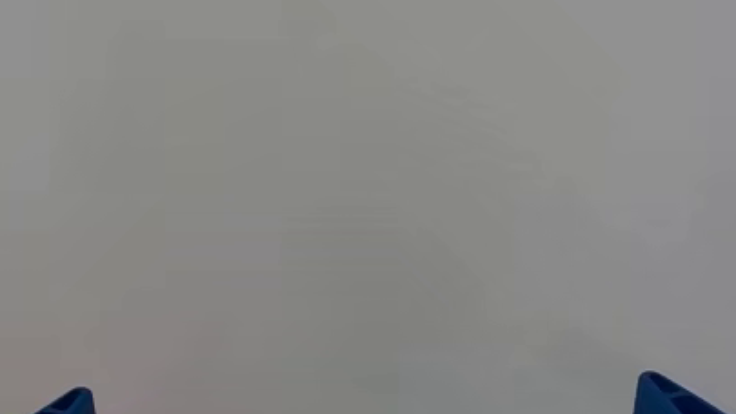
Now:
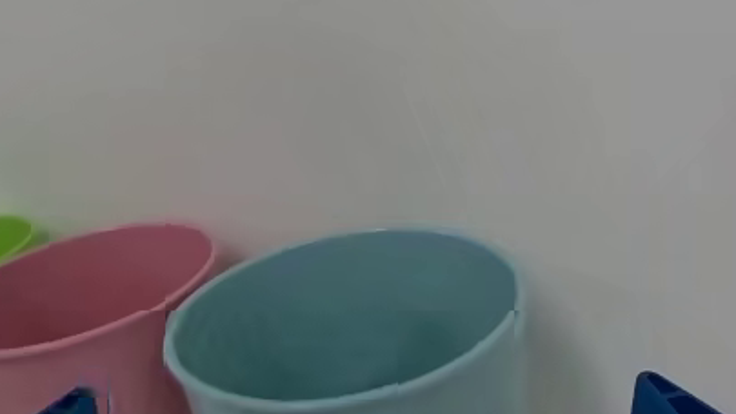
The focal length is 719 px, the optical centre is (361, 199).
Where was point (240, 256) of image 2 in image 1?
out of view
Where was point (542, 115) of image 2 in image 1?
[691, 298]
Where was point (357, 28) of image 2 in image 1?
[326, 141]
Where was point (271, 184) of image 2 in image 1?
[209, 383]
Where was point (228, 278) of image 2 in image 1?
out of view
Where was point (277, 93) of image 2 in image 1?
[201, 247]
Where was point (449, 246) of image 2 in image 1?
out of view
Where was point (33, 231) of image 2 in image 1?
out of view
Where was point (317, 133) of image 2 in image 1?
[273, 312]
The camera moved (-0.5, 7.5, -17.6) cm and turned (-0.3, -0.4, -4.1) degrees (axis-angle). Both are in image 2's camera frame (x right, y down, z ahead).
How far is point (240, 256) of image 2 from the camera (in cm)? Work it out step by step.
In image 1: out of view, so can't triangulate
Depth by eye ≈ 48.2 cm
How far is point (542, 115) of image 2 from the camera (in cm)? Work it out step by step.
In image 1: (691, 298)
Lens distortion: small
Corrected for the turn = (691, 298) rotated by (0.3, 0.4, 4.1) degrees = (689, 318)
Disparity in y = 318 − 115 = 203 px
Pixels from centre = 318 − 199 = 119 px
Depth = (focal length × move down − pixels from centre × move ahead) ÷ disparity = (719 × 7.5 − 119 × (-17.6)) ÷ 203 = (5392.5 − (-2094.4)) ÷ 203 = 7486.9 ÷ 203 = 36.9 cm
